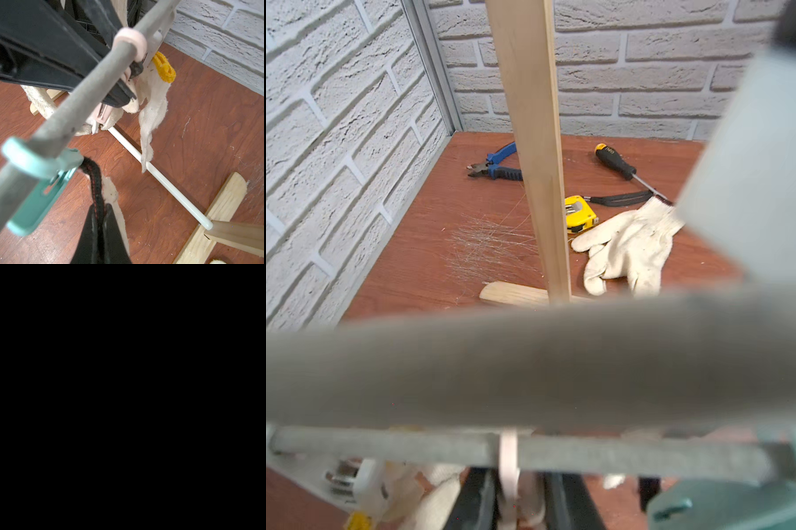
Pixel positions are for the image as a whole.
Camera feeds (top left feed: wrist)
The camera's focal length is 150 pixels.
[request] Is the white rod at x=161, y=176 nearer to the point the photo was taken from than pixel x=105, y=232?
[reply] No.
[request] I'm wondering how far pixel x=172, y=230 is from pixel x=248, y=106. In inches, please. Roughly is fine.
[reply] 12in.
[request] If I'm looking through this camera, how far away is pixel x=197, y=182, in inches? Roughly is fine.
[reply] 13in.
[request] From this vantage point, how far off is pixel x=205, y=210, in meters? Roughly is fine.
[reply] 0.31m.
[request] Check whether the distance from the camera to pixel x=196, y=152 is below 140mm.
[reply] No.
